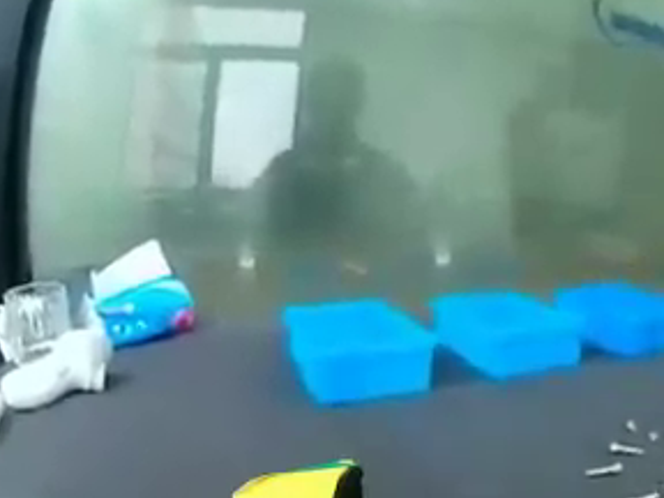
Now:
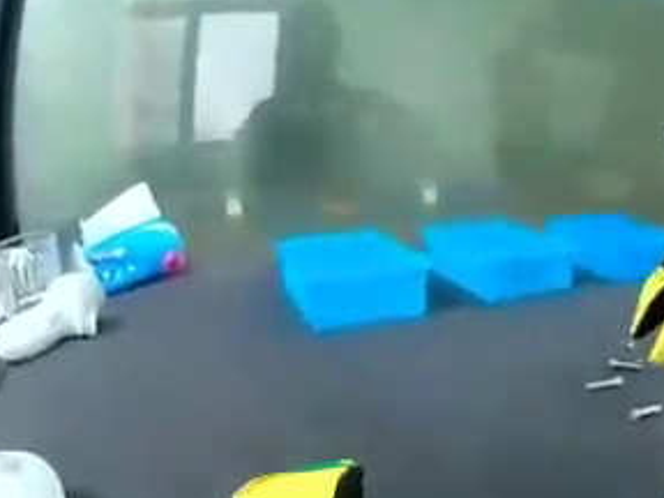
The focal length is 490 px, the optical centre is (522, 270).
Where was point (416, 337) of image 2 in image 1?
[422, 413]
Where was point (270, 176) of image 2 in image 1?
[286, 230]
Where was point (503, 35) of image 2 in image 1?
[518, 97]
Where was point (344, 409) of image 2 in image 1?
hidden
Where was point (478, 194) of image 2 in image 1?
[491, 257]
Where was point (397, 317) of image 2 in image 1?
[402, 392]
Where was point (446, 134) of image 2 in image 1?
[458, 197]
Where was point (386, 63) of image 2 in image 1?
[400, 123]
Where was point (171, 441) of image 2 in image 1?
out of view
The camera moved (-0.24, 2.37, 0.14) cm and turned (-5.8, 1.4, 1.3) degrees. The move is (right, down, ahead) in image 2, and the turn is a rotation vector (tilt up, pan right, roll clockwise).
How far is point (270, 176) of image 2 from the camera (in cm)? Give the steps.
Same point in image 1: (286, 230)
Lens distortion: too large to triangulate
Estimated depth ≈ 59.9 cm
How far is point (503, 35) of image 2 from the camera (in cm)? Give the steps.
Same point in image 1: (518, 97)
Lens distortion: too large to triangulate
Estimated depth ≈ 72.0 cm
